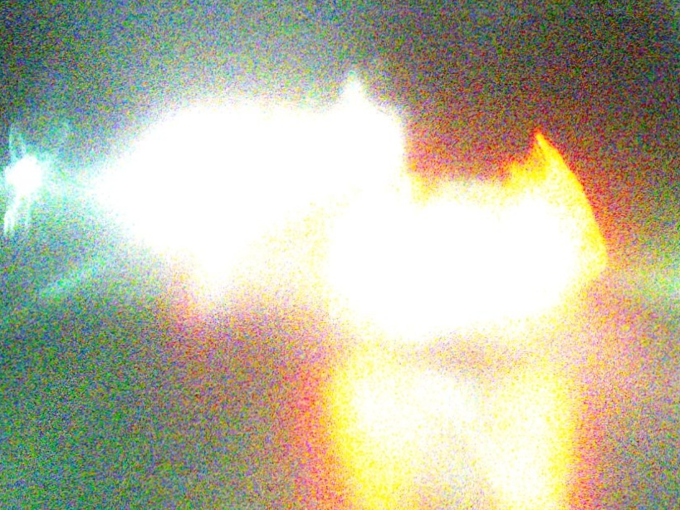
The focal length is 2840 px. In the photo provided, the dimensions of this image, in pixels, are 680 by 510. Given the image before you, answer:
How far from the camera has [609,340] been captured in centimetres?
2165

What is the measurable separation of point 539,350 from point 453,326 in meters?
0.67

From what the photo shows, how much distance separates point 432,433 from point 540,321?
1169 millimetres

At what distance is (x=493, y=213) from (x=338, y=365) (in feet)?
5.38

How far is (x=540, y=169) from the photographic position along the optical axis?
850 inches

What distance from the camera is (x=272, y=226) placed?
62.7 metres

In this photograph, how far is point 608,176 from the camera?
71.0 feet

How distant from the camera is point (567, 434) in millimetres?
21709

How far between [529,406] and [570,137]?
204cm

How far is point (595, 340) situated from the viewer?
21.6 metres

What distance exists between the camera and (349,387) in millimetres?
21492

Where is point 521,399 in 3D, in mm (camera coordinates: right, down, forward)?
(1375, 1078, 21513)

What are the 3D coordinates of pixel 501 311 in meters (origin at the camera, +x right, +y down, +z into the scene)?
(1.22, 0.43, 21.59)

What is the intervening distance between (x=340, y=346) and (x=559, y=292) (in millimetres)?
1709

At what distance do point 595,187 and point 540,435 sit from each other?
1.91 metres

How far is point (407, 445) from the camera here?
21434 millimetres

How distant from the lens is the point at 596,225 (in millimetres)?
21565

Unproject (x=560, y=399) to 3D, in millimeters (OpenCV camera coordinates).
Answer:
(1667, 1082, 21565)
